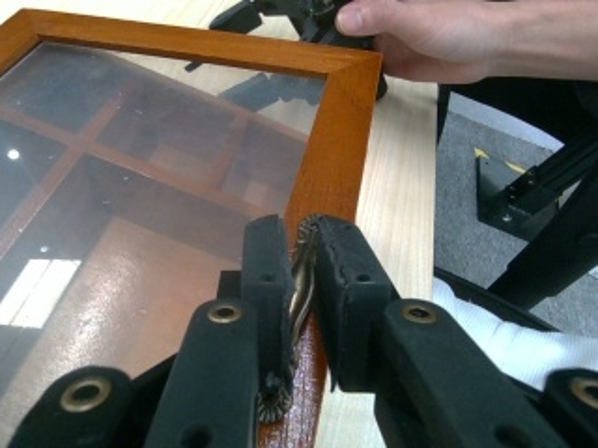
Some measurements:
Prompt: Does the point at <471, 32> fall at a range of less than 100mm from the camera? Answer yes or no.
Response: No

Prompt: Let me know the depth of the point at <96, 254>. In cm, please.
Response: 15.3cm

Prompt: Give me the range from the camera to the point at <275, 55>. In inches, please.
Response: 8.9in

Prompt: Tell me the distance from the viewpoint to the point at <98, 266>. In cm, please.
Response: 14.9cm

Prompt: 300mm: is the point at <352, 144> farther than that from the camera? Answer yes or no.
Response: No

